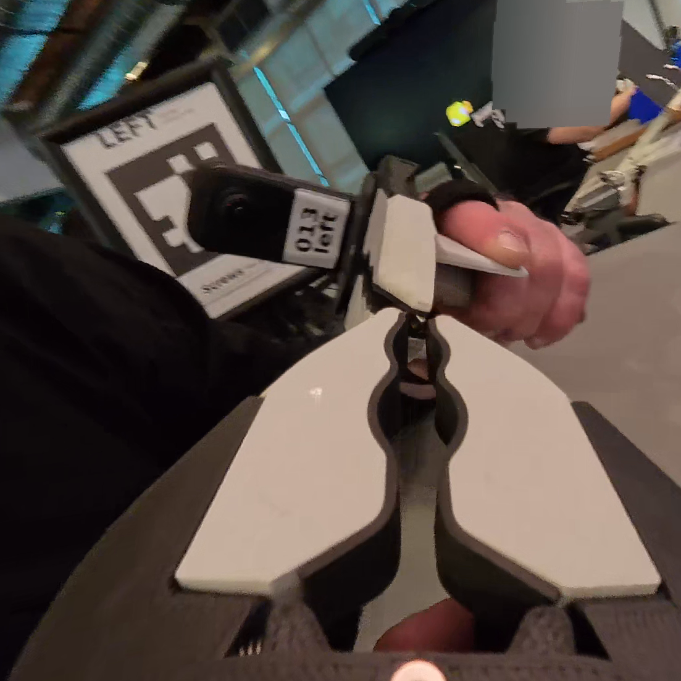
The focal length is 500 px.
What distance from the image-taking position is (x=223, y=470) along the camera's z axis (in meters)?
0.084

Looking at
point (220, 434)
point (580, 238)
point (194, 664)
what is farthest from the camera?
point (580, 238)

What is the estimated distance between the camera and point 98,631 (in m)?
0.064

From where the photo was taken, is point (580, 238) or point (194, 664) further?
point (580, 238)

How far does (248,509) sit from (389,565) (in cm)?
2.3

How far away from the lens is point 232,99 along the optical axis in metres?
0.692

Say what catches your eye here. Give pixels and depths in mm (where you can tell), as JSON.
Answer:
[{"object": "nut", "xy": [417, 350]}, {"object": "person", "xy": [551, 164], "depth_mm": 1979}, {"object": "framed marker sign", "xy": [146, 197], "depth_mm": 691}]

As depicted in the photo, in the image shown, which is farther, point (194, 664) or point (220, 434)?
point (220, 434)

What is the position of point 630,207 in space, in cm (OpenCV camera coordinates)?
(59.5, -27.2, 93.8)

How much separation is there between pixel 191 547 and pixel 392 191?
0.142m

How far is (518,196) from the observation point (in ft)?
7.025

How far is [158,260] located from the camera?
70.5cm

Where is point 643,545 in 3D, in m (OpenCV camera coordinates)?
(0.042, 0.029, 0.063)

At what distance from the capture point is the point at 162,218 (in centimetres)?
69.8

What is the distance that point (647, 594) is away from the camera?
5.8 cm

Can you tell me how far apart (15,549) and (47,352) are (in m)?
0.120

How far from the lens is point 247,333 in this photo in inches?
18.41

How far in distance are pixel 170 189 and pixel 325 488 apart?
2.255 feet
